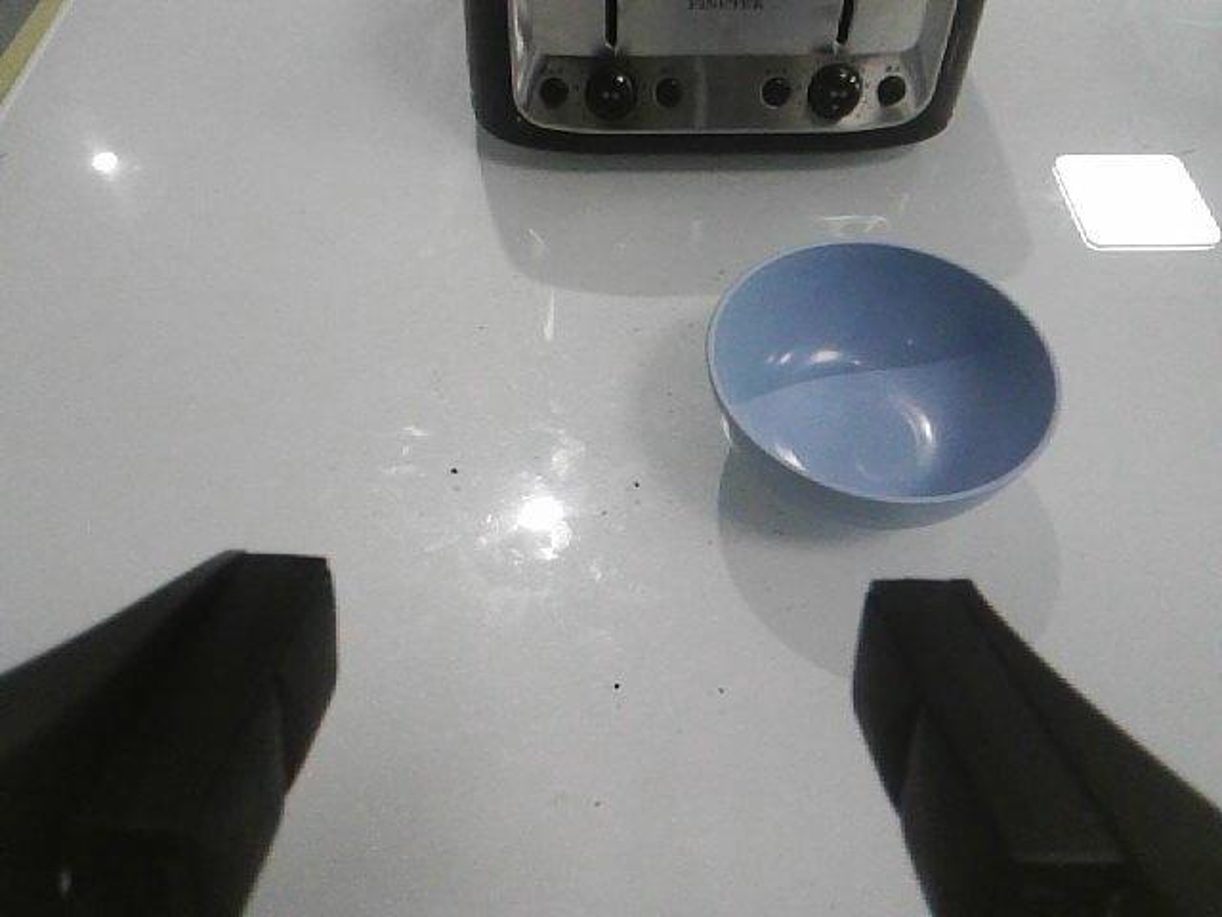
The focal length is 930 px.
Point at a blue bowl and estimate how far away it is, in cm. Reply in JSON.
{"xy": [884, 383], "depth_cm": 42.3}
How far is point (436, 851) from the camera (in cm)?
31.2
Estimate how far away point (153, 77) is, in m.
0.583
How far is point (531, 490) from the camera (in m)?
0.398
